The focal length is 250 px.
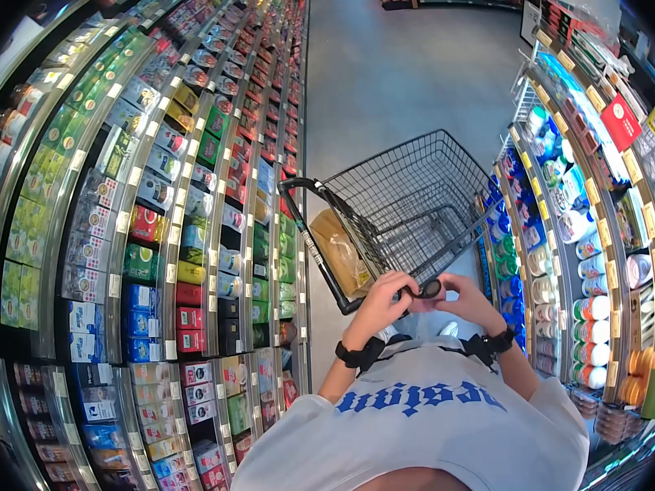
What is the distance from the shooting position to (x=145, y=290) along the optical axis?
63.0 cm

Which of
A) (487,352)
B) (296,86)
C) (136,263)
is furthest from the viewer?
(296,86)

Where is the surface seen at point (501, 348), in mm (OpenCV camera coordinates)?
(318, 187, 351)

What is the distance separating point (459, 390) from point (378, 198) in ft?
2.74

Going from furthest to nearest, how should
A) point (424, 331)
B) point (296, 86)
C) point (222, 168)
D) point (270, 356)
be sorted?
point (296, 86) → point (424, 331) → point (270, 356) → point (222, 168)

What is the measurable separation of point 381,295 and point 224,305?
80.3 cm

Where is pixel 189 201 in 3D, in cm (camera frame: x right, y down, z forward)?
(-54.9, -17.7, 88.9)

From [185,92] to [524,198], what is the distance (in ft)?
5.03

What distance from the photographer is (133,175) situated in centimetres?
59.5

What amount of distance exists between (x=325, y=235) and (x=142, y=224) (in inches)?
26.50

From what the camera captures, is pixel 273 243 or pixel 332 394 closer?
pixel 332 394

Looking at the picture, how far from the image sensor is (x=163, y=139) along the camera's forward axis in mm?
747

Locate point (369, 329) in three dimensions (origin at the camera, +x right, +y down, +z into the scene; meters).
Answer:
(0.072, 0.144, 0.409)

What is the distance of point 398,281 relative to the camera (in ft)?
1.37

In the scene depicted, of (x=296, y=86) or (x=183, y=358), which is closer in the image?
(x=183, y=358)

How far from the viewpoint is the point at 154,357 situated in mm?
608

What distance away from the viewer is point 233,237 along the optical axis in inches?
45.21

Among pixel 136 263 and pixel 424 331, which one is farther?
pixel 424 331

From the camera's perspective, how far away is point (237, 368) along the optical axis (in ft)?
3.22

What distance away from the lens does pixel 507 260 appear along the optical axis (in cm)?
97.7

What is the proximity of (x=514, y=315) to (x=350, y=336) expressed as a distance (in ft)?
3.35

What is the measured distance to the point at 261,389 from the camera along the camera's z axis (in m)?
1.10

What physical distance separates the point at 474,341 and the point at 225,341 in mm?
930
